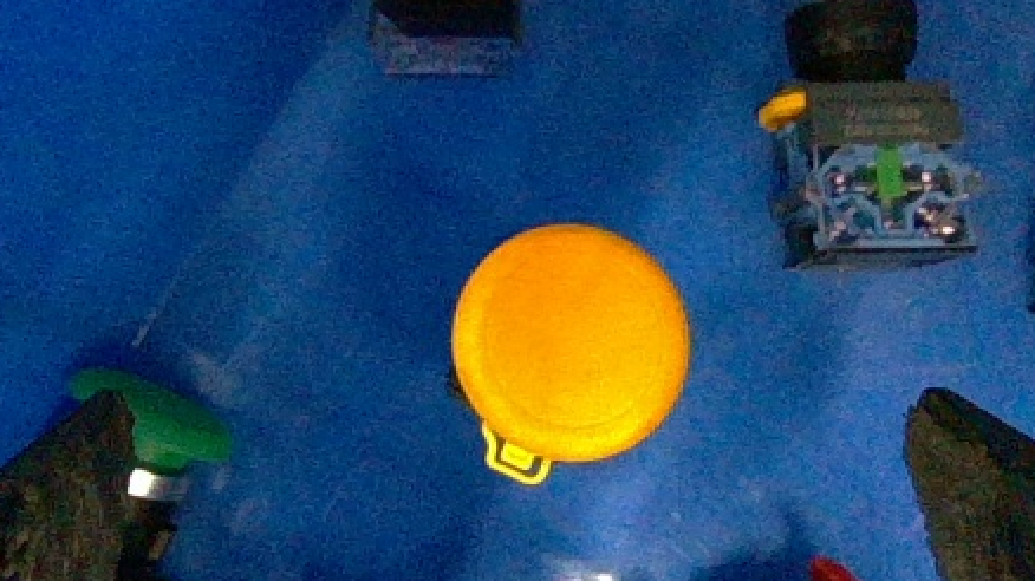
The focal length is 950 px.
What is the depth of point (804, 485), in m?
0.21
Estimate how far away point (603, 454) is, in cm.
15.1
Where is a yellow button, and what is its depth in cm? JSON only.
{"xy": [570, 329], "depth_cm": 15.4}
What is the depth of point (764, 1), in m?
0.25
